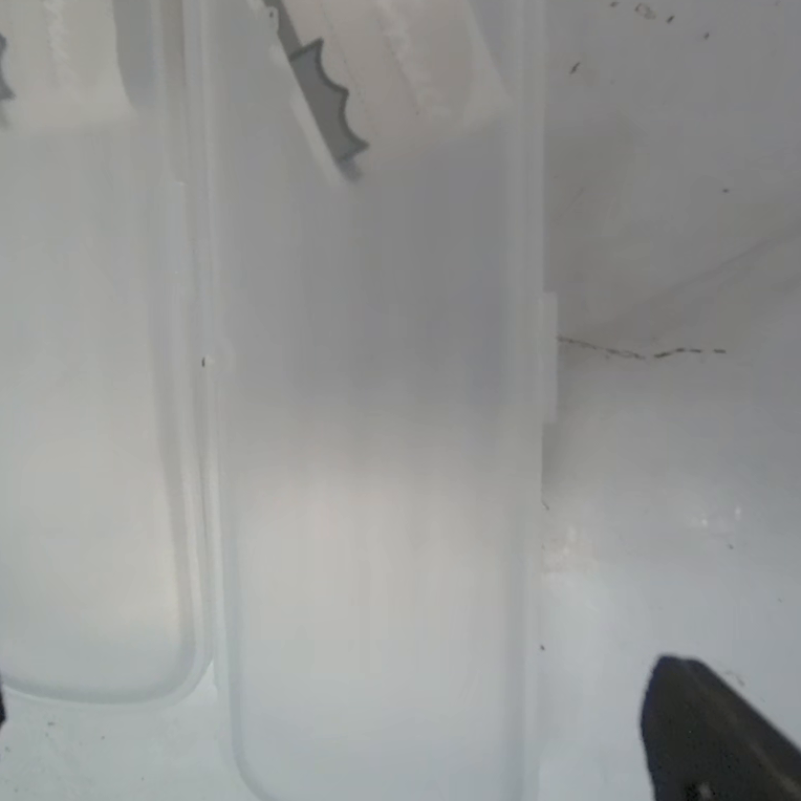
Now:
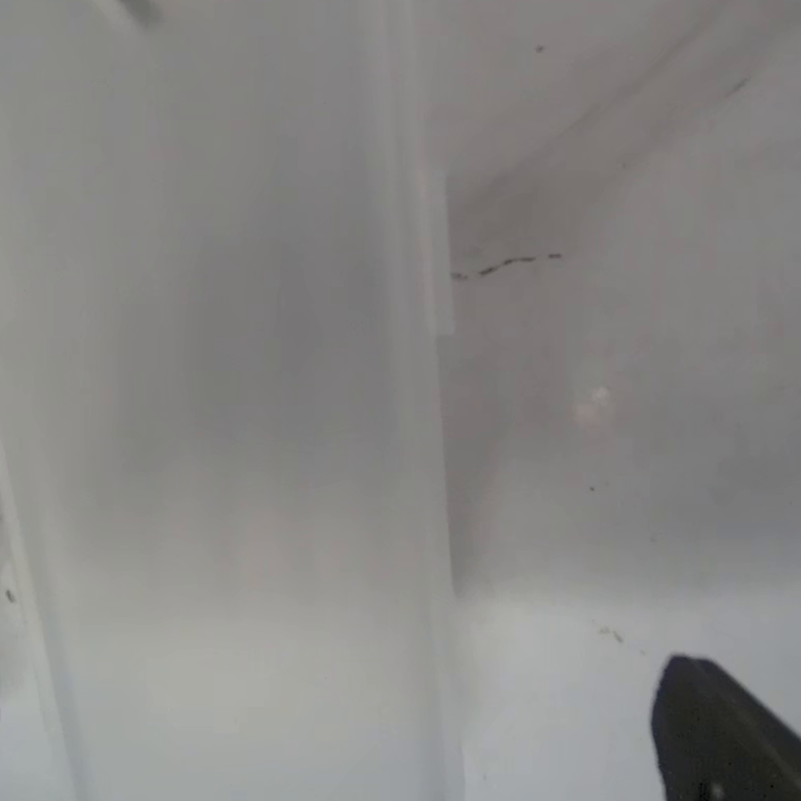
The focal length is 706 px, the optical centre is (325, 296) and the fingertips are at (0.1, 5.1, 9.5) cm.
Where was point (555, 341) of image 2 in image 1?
[704, 421]
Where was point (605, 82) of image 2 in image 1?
[776, 221]
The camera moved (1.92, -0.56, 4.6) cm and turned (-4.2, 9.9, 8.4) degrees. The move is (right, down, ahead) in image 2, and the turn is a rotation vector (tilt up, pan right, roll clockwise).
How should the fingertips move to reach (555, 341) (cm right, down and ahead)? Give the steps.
Match in image 1: (704, 421)
Lens distortion: small, but non-square pixels can throw off triangulation
Depth ≈ 12.1 cm
Right of the camera = (x − centre x) × depth / focal length = (555 − 325) × 12.1 / 706 = 3.9 cm
Down from the camera = (y − centre y) × depth / focal length = (341 − 296) × 12.1 / 706 = 0.8 cm
Offset = (right, down, depth) − fingertips = (3.9, 0.8, 12.1) − (0.1, 5.1, 9.5) = (3.8, -4.3, 2.6) cm
If I closed now, would that point be between the fingertips? no
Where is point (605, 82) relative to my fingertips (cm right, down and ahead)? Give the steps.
Match in image 1: (776, 221)
Lens distortion: small, but non-square pixels can throw off triangulation
Depth ≈ 11.1 cm
Right of the camera ≈ 4.4 cm
Down from the camera ≈ -3.1 cm
Offset = (right, down, depth) − fingertips = (4.4, -3.1, 11.1) − (0.1, 5.1, 9.5) = (4.3, -8.2, 1.6) cm
If I closed now, would that point be between the fingertips? no
